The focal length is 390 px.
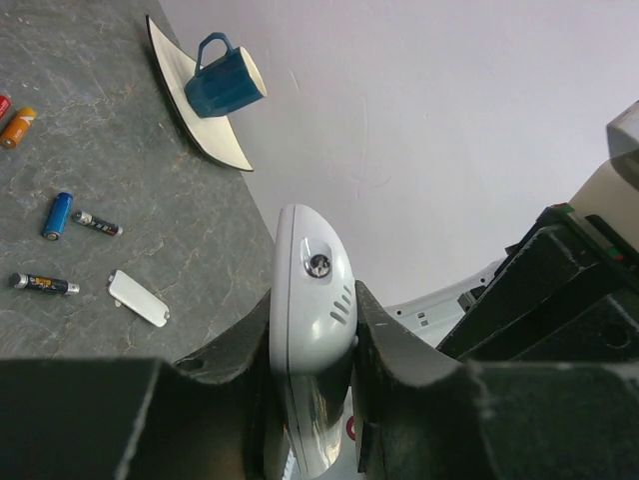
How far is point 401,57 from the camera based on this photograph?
0.721 metres

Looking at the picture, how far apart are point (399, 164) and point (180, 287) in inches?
19.96

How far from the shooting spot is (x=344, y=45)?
722mm

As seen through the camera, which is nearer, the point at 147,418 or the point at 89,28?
the point at 147,418

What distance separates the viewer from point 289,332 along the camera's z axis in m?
0.078

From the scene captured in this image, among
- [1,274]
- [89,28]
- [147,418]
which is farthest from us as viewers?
[89,28]

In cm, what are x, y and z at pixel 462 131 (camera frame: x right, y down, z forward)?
(26.1, -20.8, 74.4)

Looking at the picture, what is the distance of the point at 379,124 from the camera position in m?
0.754

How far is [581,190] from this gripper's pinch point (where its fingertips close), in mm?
113

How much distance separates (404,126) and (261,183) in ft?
0.995

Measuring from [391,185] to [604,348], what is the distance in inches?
26.13

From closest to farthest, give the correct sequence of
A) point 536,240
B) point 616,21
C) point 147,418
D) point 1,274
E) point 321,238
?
point 147,418 → point 321,238 → point 536,240 → point 1,274 → point 616,21

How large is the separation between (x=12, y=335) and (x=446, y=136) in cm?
71.4

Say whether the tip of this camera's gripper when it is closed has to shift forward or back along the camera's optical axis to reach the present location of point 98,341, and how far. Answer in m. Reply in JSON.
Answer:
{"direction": "forward", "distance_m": 0.135}

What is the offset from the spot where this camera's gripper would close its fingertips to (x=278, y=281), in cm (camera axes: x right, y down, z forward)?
(-0.8, -1.1, -6.6)

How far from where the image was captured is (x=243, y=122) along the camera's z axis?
767 mm

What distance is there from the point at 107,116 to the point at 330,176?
443mm

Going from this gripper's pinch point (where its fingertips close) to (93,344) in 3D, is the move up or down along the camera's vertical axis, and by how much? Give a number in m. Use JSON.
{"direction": "down", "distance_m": 0.055}

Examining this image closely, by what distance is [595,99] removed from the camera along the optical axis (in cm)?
70.5

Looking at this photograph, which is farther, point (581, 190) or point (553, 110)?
point (553, 110)

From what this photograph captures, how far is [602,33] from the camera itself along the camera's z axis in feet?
2.232

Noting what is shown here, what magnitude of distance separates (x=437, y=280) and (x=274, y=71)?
0.529 m

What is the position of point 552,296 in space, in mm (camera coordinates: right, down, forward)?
(86, 21, 146)

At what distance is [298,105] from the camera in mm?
754

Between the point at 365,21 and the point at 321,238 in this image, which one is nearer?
the point at 321,238

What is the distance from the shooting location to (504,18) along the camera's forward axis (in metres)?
0.690

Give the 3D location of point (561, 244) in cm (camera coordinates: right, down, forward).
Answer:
(8.7, 0.1, 14.3)
